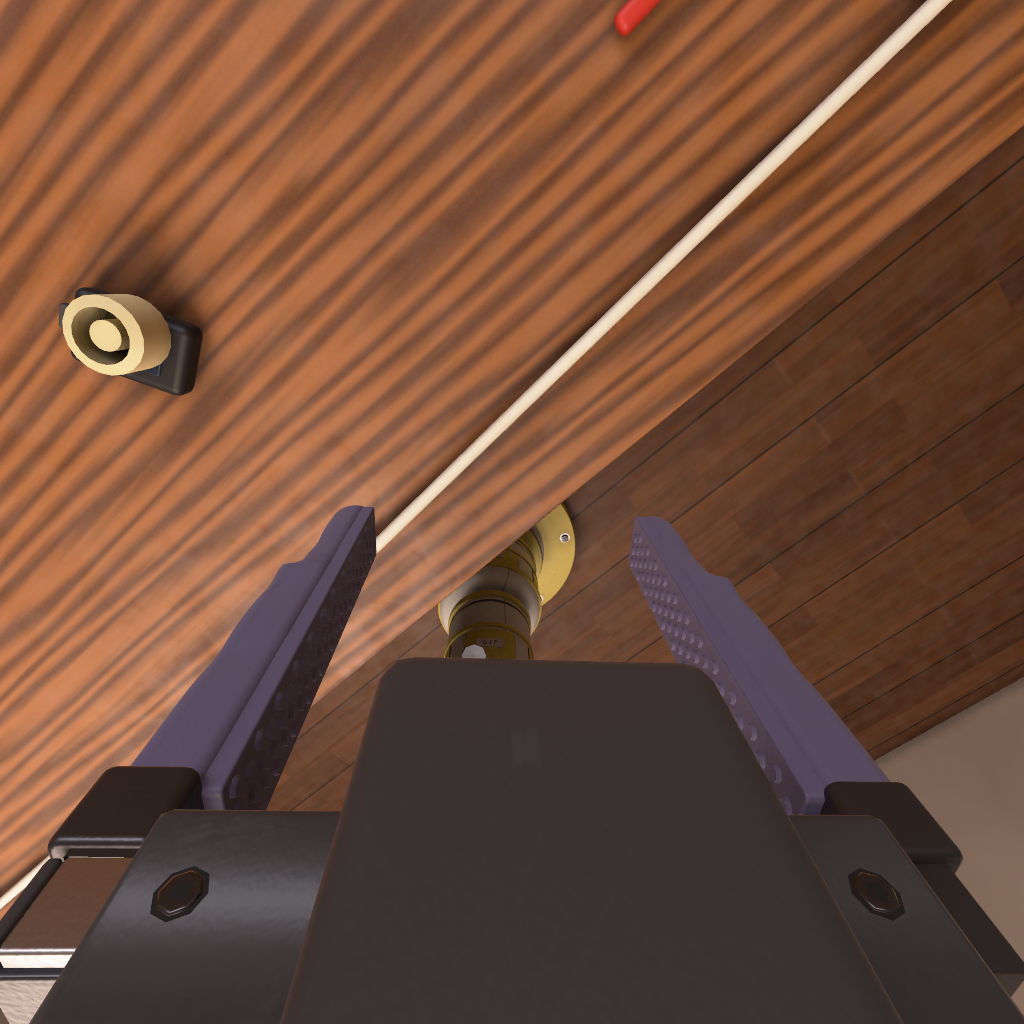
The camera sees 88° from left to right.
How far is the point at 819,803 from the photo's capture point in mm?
76

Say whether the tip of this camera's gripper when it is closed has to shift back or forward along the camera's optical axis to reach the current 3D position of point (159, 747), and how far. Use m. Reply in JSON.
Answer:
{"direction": "back", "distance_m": 0.092}

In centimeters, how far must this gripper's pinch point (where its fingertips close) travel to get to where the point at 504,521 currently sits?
35.1

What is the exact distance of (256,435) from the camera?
0.480m

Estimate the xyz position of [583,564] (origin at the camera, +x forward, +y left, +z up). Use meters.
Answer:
(1.394, -0.188, -0.138)

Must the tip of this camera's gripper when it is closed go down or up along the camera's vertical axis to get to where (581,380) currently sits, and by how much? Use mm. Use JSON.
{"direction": "up", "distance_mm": 124}

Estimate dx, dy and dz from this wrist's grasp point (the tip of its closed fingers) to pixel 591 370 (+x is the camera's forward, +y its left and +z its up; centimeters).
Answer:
(29.7, -7.2, 13.2)

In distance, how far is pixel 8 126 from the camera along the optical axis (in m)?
0.387

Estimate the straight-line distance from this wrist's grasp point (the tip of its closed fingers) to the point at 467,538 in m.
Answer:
0.360

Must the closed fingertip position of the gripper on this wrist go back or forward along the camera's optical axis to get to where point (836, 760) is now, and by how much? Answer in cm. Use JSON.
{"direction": "back", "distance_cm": 8.8}

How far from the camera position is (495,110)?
391 millimetres

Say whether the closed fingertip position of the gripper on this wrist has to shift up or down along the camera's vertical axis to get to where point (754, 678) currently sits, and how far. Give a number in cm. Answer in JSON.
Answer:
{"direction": "down", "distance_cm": 2.3}

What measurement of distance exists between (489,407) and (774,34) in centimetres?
33.6

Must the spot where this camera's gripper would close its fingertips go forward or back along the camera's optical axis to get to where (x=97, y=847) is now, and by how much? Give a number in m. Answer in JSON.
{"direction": "back", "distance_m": 0.107}

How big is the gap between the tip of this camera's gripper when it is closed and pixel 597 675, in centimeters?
12.1

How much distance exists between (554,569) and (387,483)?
89.0 centimetres

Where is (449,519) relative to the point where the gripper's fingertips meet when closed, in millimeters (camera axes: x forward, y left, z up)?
(349, 59, 0)

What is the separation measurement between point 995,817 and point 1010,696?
1.200ft

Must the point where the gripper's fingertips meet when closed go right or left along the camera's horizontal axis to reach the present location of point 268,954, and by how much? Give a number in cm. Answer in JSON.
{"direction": "left", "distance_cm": 1.9}

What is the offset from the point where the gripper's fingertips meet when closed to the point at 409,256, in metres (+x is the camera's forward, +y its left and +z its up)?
(0.258, 0.080, 0.213)
